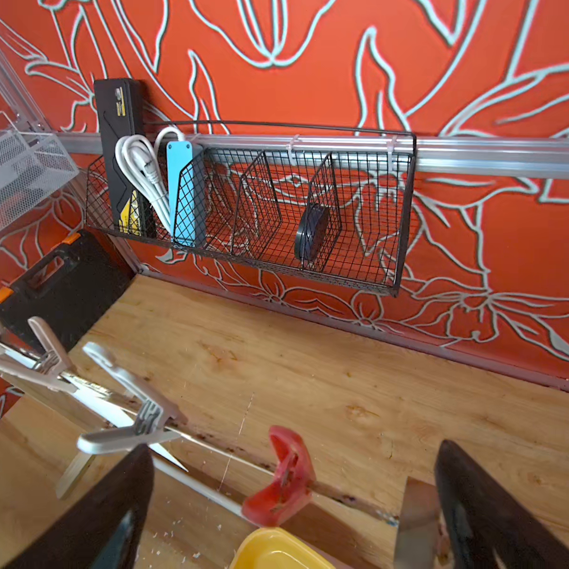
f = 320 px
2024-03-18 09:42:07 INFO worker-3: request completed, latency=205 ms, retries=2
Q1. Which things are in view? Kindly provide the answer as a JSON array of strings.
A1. ["black wire basket", "coiled white cable", "light blue flat object", "tall black box", "dark round object", "white mesh basket", "black case with orange parts", "clamps with pale handles", "red plastic object", "yellow container", "wooden work surface", "red wall with floral pattern", "metal rail", "dark gripper fingers"]

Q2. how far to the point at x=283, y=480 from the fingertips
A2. 34 mm

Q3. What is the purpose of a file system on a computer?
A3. A file system organises how data is stored on, and retrieved from, a storage device.

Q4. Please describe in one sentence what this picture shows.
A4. The picture shows a wooden work surface with clamps, a red plastic object and a yellow container on it, in front of a red wall with a pale floral pattern and a black wire basket mounted on it.

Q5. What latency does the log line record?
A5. The recorded latency is 205 ms.

